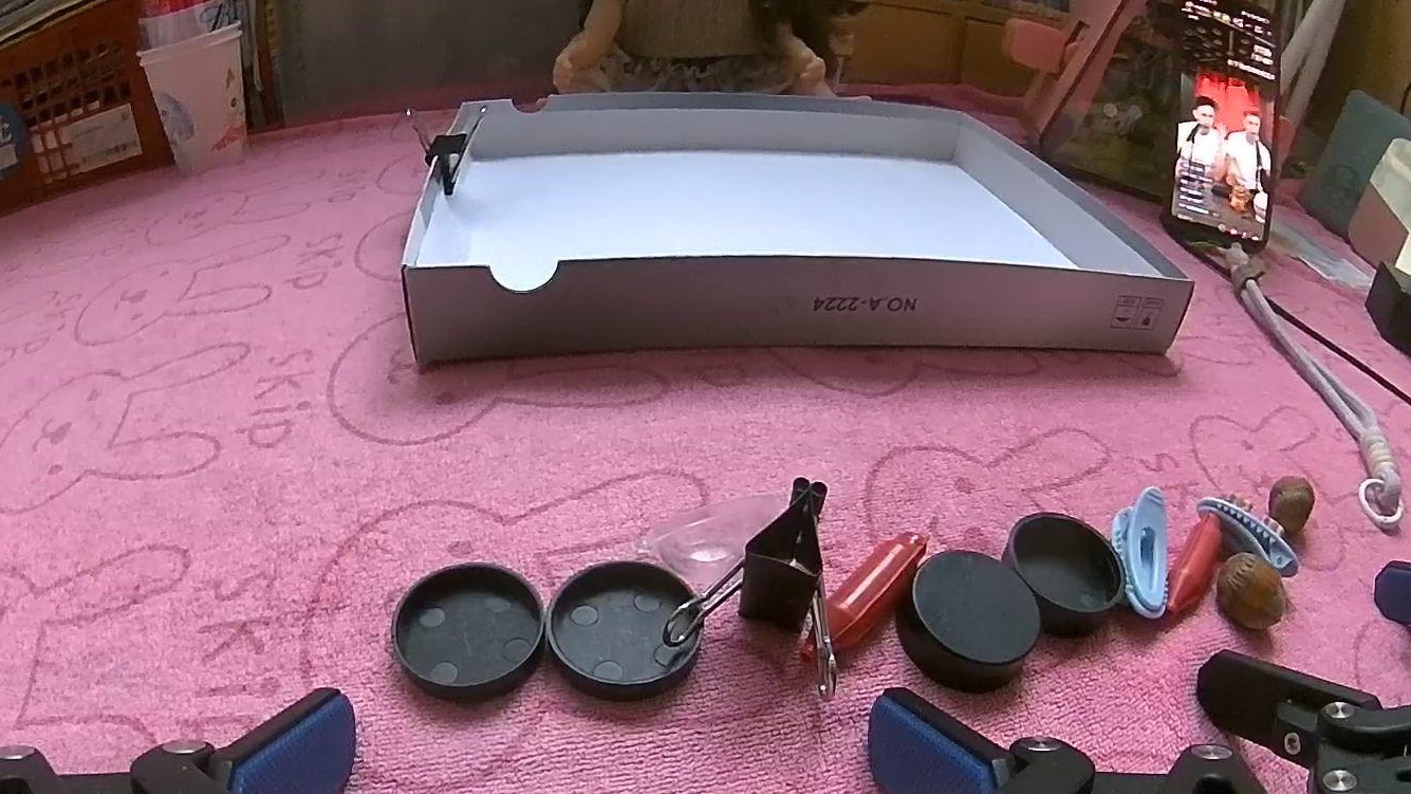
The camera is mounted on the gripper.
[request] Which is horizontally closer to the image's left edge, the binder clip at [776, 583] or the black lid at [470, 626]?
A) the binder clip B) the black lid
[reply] B)
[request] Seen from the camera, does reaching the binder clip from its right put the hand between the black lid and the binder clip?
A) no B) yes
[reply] A)
